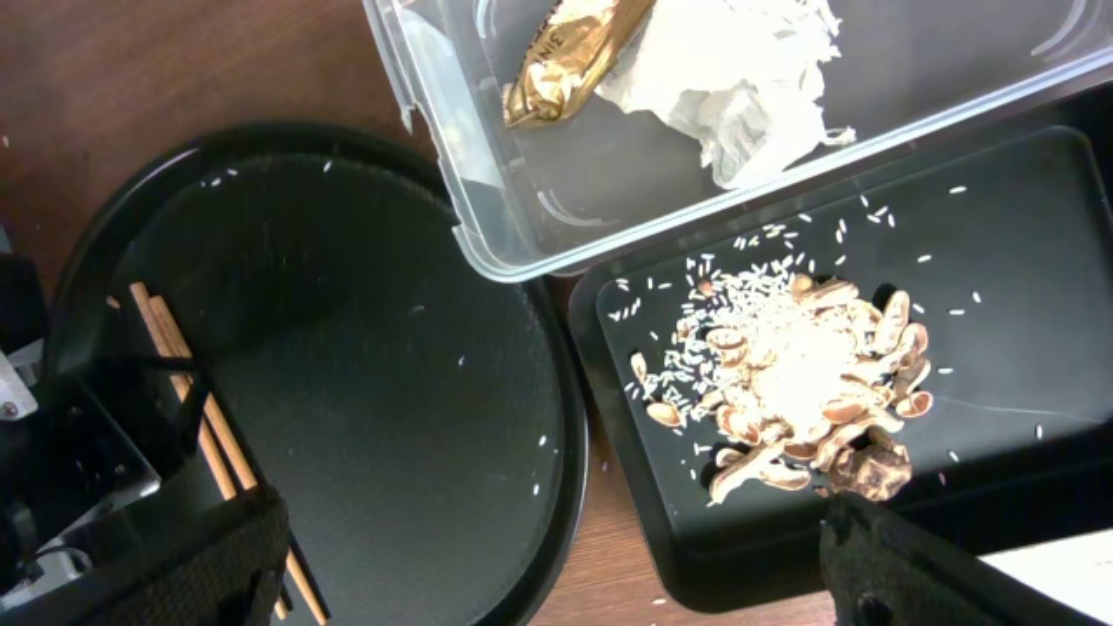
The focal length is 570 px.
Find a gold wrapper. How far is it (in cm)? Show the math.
Position in the image: (588, 26)
Edges: (538, 35), (602, 77)
Apparent size = √((602 − 538)² + (77 − 35)²) = 77 px
Real size ≈ 3.8 cm
Distance = focal length × real size / apparent size = 570 × 3.8 / 77 = 28.1 cm
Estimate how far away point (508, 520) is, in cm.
33.8
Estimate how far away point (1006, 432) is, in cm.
28.5
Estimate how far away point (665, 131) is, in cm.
30.0
